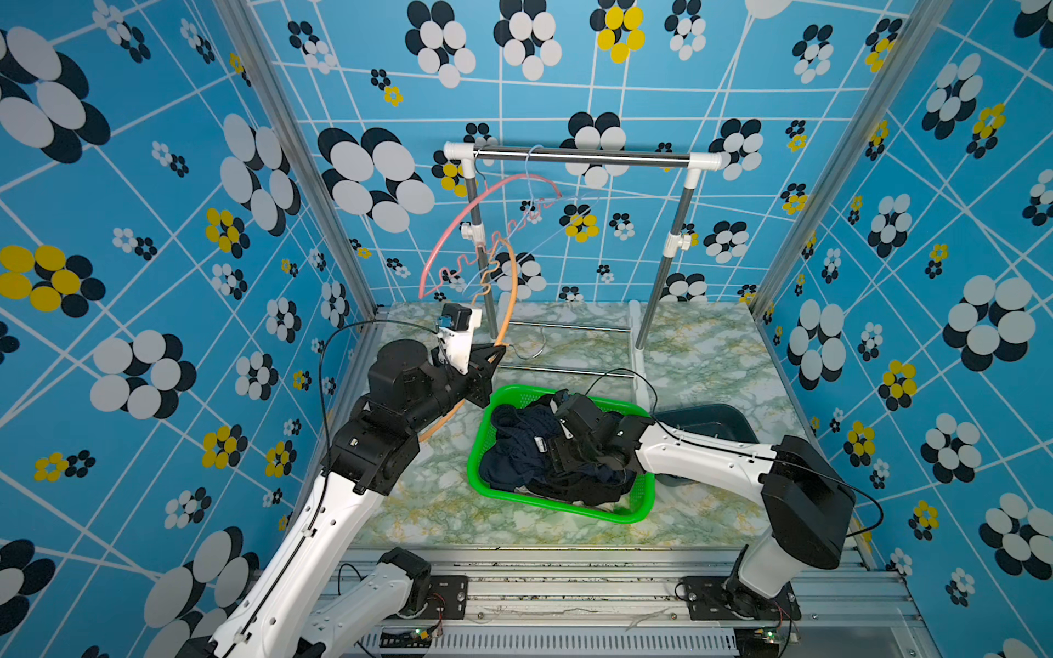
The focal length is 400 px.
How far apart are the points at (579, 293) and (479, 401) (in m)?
0.729
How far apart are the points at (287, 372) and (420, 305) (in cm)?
44.5
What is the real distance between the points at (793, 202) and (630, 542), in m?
0.890
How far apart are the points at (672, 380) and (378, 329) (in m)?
0.852
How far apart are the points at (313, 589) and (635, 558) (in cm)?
62.8
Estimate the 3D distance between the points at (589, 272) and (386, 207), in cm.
57.1
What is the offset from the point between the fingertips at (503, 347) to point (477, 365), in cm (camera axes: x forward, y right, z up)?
-9.2, -2.8, -2.4
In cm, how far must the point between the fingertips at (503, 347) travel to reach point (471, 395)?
10.3
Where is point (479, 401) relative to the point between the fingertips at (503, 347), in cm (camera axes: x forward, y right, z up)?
-7.1, -2.9, -7.7
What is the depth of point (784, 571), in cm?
55.1
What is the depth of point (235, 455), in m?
0.735
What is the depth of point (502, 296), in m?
1.207
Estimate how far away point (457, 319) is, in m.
0.519
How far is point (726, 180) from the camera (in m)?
0.955
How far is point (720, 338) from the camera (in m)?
1.159
